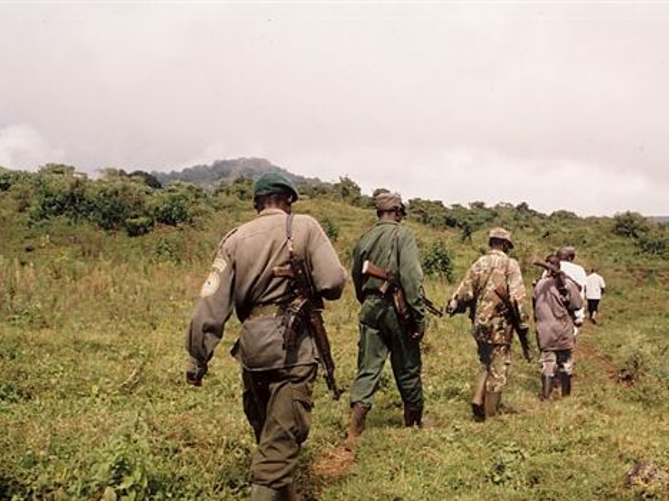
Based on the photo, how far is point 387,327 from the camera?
6.27 metres

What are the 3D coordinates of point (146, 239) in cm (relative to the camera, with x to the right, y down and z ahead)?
(-555, -32, 1981)

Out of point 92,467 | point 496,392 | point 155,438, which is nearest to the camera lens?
point 92,467

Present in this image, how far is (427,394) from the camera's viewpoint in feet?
26.3

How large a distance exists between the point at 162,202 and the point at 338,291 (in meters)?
18.6

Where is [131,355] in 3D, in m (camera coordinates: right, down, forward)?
(-2.76, 1.43, 9.11)

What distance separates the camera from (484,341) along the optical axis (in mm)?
7157

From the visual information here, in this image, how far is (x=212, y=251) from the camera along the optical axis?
18.5 meters

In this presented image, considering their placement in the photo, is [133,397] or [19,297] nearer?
[133,397]

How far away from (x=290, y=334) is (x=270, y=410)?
514mm

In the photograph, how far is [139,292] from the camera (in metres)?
12.6

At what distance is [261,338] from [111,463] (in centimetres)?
128

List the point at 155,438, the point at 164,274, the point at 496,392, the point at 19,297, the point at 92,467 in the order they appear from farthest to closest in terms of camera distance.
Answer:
the point at 164,274
the point at 19,297
the point at 496,392
the point at 155,438
the point at 92,467

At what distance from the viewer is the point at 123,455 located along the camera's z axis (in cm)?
442

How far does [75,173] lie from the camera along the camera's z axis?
25.2 m

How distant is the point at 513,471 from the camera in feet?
17.0

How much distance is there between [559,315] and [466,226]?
78.5 ft

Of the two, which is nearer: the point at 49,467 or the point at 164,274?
the point at 49,467

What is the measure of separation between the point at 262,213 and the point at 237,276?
51 cm

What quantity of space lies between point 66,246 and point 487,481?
16077 mm

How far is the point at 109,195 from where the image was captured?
71.9ft

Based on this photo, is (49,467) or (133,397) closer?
(49,467)

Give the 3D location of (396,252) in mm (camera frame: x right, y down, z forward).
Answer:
(597, 21, 6324)
